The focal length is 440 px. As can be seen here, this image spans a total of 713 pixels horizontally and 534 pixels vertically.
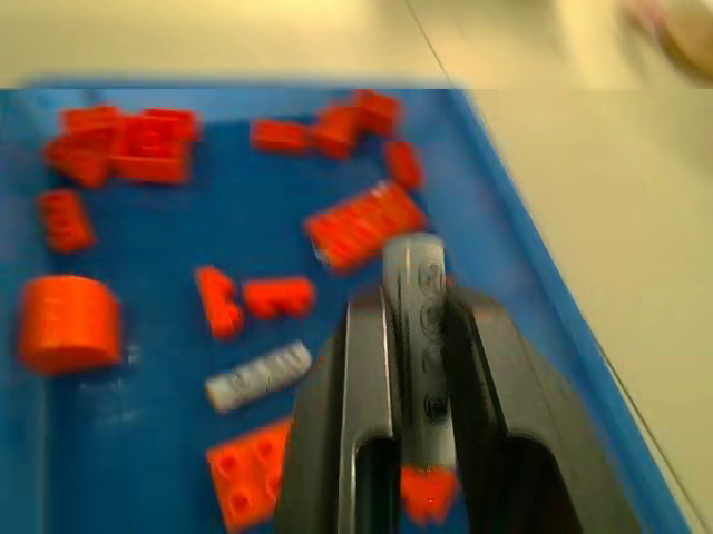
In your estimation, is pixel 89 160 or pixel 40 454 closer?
pixel 40 454

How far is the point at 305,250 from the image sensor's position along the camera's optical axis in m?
0.24

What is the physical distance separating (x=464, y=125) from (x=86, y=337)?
0.840 ft

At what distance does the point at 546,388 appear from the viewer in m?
0.06

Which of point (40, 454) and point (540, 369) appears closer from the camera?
point (540, 369)

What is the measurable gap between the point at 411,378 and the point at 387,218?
16.9 centimetres

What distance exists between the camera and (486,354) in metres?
0.07

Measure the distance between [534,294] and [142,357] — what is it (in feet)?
0.67

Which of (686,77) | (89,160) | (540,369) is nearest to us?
(540,369)

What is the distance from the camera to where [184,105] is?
0.24m

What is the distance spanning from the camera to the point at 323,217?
0.792ft

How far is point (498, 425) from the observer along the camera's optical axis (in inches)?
2.36

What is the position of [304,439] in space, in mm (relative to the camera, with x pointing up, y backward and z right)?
(-24, -60, -6)

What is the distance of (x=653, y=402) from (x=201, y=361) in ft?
0.78

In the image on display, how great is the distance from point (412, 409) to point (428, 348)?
0.01 metres

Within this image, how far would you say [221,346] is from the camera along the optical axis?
0.671 ft

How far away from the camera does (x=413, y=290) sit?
0.303ft

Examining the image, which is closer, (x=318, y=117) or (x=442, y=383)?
(x=442, y=383)

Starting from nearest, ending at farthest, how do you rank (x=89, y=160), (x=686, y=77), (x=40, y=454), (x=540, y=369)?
(x=540, y=369) < (x=40, y=454) < (x=89, y=160) < (x=686, y=77)

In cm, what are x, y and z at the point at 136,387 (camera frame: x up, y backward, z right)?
(-5.3, -19.0, -9.3)

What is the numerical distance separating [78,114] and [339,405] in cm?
23.7

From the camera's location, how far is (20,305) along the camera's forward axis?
17.8 centimetres

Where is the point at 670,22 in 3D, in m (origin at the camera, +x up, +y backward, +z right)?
(0.257, -0.459, 0.336)
